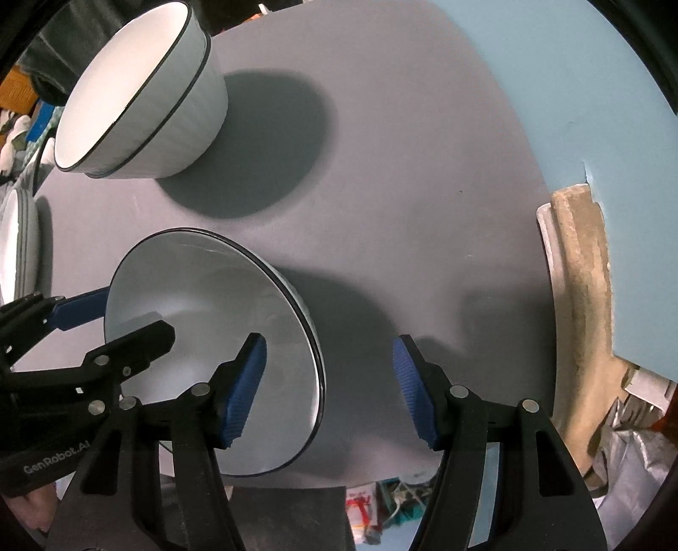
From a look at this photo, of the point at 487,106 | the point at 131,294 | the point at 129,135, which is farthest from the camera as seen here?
the point at 487,106

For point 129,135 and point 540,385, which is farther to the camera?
point 540,385

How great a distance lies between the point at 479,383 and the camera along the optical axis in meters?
0.148

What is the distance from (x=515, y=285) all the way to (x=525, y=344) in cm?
4.5

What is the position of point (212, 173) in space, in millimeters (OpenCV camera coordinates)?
(-82, -72, 160)

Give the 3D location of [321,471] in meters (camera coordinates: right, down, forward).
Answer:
(-0.006, 0.153, 0.162)

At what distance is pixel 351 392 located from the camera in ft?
0.514

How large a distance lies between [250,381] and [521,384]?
0.187 meters

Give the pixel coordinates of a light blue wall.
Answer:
(551, 85)

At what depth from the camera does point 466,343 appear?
0.148m

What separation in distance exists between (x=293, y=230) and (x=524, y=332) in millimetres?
173

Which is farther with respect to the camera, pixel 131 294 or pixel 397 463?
pixel 397 463

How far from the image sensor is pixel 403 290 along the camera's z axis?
0.494ft

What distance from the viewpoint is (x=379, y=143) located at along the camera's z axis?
0.483 ft

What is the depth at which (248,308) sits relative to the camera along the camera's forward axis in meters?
0.153

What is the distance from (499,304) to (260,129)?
0.198 meters

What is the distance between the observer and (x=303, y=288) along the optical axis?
156 millimetres

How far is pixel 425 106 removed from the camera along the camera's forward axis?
142 mm
